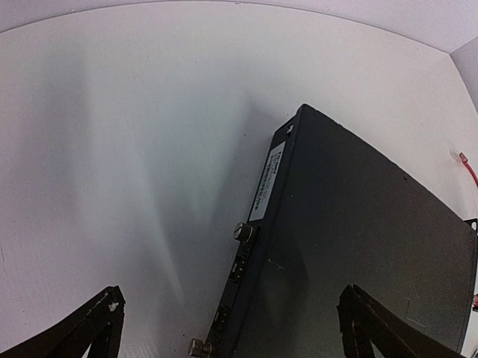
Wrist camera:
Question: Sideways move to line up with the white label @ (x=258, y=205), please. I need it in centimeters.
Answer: right by 1.5

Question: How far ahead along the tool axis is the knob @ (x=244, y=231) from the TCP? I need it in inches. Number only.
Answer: 1.8

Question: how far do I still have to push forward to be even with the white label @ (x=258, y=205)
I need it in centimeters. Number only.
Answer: 6.4

